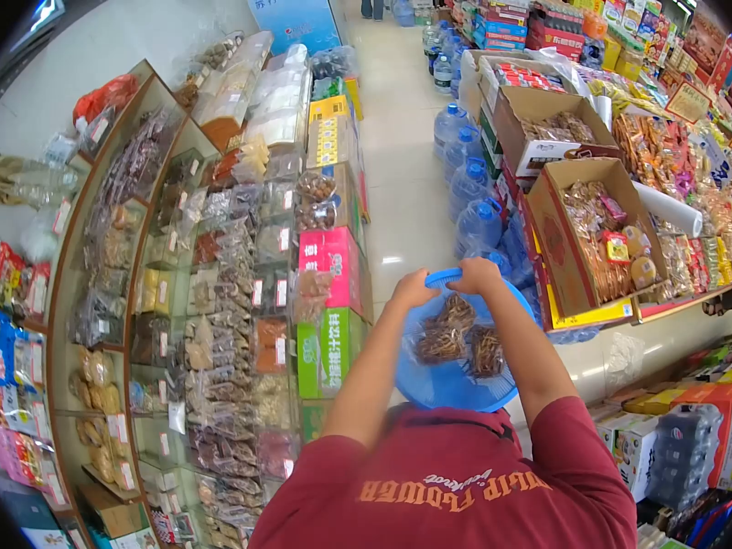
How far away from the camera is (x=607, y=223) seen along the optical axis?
70.7cm

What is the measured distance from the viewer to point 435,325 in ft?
2.244

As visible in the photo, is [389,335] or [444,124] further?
[444,124]

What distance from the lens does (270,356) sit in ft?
2.992

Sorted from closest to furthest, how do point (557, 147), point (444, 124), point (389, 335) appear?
point (389, 335), point (557, 147), point (444, 124)

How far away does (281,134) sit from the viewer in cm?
129.4

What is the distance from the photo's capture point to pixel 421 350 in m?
0.680

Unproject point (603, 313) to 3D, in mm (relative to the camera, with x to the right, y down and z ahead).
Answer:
(878, 138, 754)

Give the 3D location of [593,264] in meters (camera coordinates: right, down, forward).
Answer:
(0.732, -0.038, 0.688)

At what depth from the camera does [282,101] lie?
4.636 feet

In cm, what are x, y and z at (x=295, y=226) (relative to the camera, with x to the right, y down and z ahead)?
(-27.4, -18.6, 106.6)

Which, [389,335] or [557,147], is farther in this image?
[557,147]

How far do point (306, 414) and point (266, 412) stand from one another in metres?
0.149

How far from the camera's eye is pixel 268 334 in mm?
946

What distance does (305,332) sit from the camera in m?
0.961

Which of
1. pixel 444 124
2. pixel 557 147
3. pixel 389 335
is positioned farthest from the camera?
pixel 444 124

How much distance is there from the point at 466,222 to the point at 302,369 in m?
1.008

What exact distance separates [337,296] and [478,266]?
0.554 metres

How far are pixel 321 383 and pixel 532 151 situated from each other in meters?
1.049

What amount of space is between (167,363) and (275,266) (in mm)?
589

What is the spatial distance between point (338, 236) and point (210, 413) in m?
0.815

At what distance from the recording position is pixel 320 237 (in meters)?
1.077
